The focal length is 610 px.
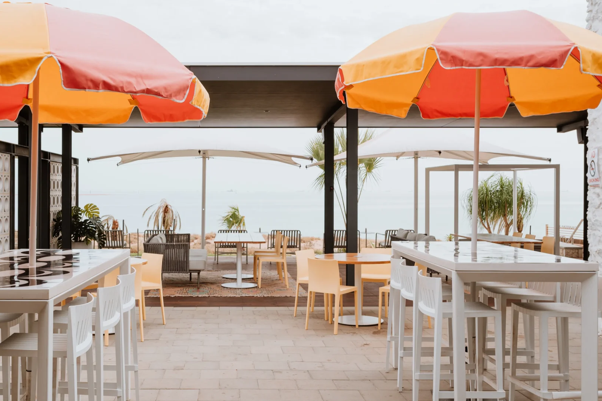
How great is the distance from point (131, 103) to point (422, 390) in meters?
3.01

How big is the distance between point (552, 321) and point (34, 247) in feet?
19.4

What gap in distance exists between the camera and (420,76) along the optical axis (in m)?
4.66

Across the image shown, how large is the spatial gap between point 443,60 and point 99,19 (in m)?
1.79

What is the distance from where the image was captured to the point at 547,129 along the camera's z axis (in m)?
13.2

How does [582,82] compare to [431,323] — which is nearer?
[582,82]

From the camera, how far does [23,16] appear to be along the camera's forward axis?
277 centimetres

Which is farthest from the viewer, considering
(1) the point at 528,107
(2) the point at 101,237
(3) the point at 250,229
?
(3) the point at 250,229

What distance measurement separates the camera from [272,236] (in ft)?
43.6

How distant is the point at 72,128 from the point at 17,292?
346 inches

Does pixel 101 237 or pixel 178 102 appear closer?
pixel 178 102

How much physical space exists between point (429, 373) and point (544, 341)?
690mm

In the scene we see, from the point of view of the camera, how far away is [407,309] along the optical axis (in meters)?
8.19

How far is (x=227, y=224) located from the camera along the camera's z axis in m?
14.4

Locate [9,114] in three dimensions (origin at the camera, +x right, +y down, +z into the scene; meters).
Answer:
(-2.08, -0.61, 4.22)

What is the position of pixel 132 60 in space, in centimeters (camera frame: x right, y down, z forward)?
(-80, -66, 285)

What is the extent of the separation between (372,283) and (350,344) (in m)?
4.66

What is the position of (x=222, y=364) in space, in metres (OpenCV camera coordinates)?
(-0.67, 1.39, 5.04)

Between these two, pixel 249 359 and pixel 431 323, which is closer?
pixel 249 359

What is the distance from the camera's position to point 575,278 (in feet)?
11.4

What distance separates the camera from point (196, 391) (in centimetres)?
429

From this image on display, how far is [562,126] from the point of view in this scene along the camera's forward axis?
12.8 metres

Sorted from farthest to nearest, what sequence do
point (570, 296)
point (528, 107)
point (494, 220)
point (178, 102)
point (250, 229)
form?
point (250, 229), point (494, 220), point (528, 107), point (570, 296), point (178, 102)
